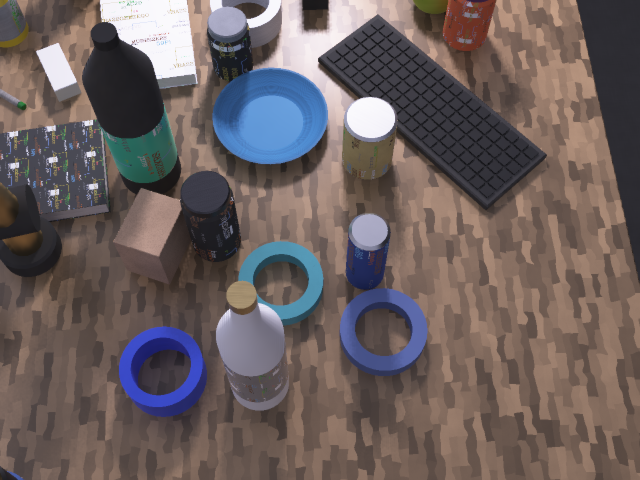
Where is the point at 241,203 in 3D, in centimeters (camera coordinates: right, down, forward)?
(-11.3, -5.3, 123.8)

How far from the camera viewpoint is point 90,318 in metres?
1.160

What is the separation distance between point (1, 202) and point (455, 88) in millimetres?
679

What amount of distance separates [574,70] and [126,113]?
0.708m

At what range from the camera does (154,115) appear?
1.092 meters

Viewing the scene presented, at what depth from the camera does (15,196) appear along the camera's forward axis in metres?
1.072

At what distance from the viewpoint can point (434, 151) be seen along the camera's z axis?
1258 millimetres

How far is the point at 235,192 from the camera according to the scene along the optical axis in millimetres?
1246

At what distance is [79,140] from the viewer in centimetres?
125.3

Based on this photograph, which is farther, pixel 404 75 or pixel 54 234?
pixel 404 75

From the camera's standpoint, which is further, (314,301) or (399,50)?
(399,50)

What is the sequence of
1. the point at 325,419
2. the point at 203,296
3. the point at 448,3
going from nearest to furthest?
the point at 325,419 → the point at 203,296 → the point at 448,3

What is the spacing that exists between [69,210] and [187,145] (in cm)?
19.8

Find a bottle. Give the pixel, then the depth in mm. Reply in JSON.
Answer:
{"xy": [253, 349], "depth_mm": 921}

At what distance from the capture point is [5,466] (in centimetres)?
107.4

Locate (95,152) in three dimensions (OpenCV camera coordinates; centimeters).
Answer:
(-32.6, -12.7, 124.4)

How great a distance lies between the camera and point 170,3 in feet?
4.484

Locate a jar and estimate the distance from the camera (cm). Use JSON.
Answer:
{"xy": [210, 215], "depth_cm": 107.3}

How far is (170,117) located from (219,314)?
332 mm
